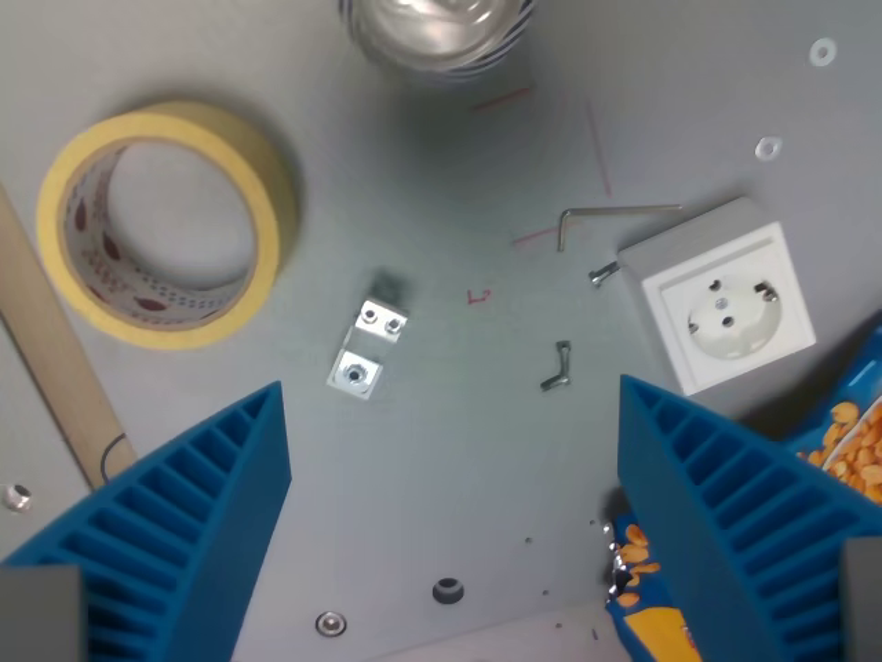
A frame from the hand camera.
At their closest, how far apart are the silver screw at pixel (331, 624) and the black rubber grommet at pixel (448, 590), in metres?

~0.05 metres

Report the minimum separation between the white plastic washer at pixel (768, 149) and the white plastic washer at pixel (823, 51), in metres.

~0.03 metres

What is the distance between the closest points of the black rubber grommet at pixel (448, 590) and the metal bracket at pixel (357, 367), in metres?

~0.13 metres

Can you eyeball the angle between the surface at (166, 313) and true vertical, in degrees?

~0°

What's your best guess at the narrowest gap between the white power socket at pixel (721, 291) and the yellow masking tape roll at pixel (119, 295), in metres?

~0.15 metres

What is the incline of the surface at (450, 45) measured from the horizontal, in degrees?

~21°

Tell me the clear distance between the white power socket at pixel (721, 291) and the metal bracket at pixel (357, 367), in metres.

~0.10 metres

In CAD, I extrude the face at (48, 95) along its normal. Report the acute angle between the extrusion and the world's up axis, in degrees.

~0°

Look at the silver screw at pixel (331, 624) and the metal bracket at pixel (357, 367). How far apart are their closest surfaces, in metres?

~0.15 metres

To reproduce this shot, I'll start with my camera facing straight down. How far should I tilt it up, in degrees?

~21°

